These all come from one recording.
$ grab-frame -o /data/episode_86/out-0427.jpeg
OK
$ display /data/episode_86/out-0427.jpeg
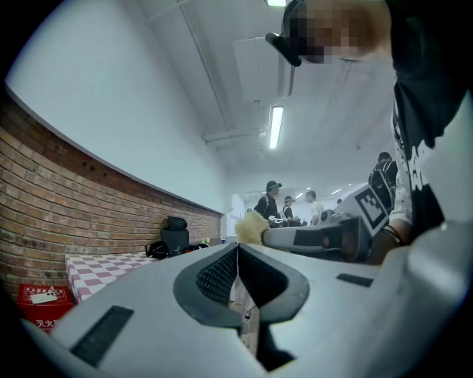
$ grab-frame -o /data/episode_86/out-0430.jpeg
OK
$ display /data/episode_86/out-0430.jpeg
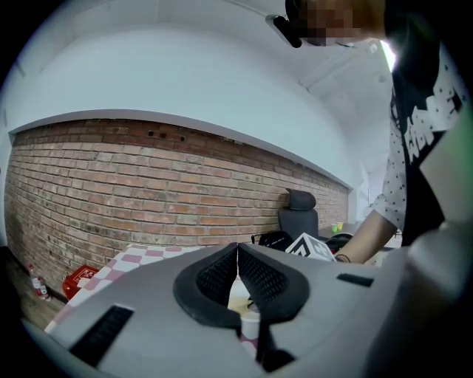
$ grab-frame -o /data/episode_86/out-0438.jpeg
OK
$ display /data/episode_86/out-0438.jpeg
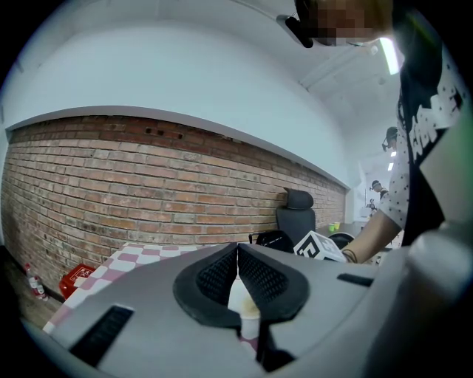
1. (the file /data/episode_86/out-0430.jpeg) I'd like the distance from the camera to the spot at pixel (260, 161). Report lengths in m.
0.8 m
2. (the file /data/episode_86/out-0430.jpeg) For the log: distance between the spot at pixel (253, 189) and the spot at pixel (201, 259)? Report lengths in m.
0.7 m
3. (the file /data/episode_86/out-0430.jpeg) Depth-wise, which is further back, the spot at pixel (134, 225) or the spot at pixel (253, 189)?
the spot at pixel (253, 189)
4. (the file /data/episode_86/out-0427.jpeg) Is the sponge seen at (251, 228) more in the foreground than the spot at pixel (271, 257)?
no
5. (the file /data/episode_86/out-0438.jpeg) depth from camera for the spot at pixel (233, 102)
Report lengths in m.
0.6 m
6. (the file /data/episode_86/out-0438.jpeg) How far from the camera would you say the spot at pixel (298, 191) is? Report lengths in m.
0.8 m
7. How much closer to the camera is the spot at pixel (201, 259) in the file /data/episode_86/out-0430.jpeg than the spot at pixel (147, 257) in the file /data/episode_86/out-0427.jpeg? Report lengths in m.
0.7 m
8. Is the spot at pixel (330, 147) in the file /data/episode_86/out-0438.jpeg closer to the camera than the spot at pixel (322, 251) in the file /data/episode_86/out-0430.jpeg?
no
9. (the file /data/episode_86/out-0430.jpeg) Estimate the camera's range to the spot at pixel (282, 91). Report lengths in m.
0.9 m
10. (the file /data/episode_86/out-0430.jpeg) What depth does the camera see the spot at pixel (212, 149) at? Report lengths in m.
0.7 m
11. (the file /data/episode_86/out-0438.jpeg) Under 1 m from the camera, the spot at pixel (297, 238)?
yes
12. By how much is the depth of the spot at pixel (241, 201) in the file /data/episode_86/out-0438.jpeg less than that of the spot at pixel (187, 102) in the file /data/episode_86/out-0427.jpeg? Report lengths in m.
0.9 m
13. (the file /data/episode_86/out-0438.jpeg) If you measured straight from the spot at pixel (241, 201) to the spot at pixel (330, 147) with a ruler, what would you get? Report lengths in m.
1.7 m
